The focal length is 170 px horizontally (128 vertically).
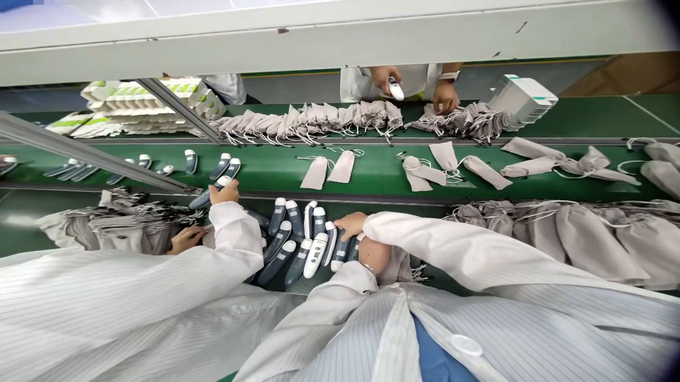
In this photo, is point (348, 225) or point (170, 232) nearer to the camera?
point (348, 225)

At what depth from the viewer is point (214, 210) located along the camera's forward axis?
42.2 cm

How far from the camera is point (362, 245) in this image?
1.350ft

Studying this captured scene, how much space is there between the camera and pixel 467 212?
45.5cm

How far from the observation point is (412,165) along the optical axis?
1.763ft

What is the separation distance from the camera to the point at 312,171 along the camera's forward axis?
612 millimetres

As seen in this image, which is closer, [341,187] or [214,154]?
[341,187]

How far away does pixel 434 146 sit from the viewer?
66.4 cm

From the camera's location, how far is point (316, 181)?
1.968 feet

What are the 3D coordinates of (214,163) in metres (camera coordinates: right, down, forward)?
(-0.540, -0.170, 0.742)

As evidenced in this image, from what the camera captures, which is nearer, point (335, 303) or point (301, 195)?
point (335, 303)

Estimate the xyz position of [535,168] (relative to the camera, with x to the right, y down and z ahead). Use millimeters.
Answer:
(674, -106, 564)

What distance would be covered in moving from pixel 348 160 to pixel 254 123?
527 millimetres

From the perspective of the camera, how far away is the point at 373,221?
34.6cm

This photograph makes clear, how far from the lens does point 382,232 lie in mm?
337

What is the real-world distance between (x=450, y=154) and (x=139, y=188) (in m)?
1.233

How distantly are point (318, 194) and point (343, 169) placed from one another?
0.504 ft

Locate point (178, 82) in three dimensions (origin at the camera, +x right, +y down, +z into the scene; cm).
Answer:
(-68.7, -63.9, 72.9)

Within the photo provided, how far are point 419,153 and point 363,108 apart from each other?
0.377m

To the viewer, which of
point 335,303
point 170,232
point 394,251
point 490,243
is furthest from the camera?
point 170,232

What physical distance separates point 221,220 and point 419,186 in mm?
592

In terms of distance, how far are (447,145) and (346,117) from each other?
0.445 m

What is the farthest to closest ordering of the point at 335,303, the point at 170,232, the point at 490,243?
the point at 170,232
the point at 335,303
the point at 490,243
